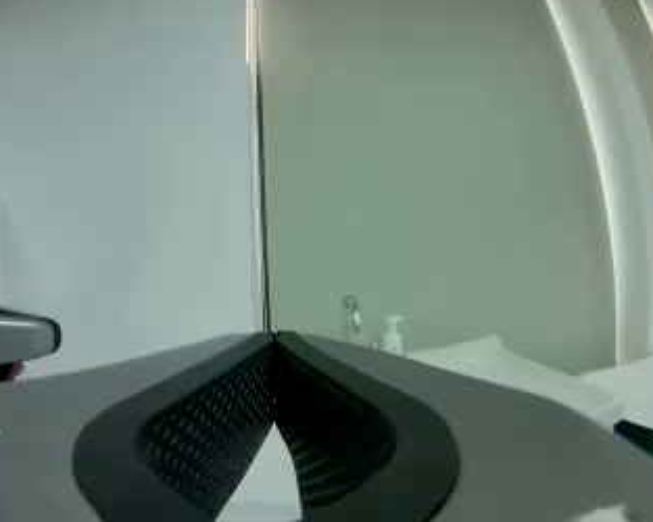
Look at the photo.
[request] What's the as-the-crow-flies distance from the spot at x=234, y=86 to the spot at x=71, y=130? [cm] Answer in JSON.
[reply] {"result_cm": 63.4}
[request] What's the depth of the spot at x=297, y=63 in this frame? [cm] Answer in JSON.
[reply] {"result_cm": 105.8}
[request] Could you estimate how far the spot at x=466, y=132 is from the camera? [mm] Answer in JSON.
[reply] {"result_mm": 1142}
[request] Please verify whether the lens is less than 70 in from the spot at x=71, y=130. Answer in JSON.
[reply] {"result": true}
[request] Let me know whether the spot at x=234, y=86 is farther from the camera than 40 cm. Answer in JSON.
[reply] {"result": true}
